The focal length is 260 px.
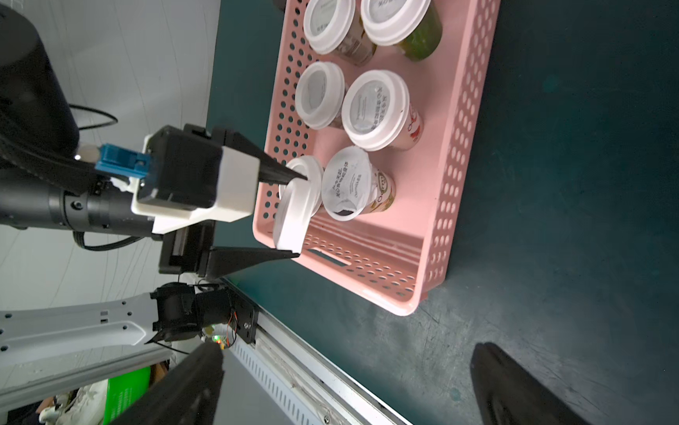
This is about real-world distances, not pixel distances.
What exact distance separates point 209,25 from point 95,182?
2.176 ft

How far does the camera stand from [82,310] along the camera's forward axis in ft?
1.228

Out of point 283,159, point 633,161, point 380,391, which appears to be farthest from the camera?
point 283,159

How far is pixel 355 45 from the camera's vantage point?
323 millimetres

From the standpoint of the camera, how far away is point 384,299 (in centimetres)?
22.4

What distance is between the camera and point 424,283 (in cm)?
21.4

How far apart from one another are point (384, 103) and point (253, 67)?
0.422 m

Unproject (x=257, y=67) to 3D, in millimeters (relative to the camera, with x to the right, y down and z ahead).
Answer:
(-171, -282, 546)

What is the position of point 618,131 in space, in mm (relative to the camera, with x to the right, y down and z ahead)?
(213, -57, 198)

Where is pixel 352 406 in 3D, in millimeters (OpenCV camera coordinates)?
(17, 229, 336)

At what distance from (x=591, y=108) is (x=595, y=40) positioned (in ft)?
0.174

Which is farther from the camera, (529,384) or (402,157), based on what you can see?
(402,157)

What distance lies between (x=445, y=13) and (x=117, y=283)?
2.745ft

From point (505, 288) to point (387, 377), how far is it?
0.163m

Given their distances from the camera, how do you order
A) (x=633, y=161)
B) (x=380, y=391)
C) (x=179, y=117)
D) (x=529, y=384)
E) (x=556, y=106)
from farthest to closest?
1. (x=179, y=117)
2. (x=380, y=391)
3. (x=556, y=106)
4. (x=633, y=161)
5. (x=529, y=384)

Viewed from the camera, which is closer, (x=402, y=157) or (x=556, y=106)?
(x=556, y=106)

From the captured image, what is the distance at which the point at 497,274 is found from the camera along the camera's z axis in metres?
0.243

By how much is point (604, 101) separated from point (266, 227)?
0.368 meters

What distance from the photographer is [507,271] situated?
0.238 meters

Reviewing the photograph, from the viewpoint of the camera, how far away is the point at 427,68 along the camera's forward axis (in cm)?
30.2

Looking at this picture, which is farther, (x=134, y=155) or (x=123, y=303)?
(x=123, y=303)

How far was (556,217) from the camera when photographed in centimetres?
21.8

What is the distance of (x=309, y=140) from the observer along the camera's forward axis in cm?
40.3
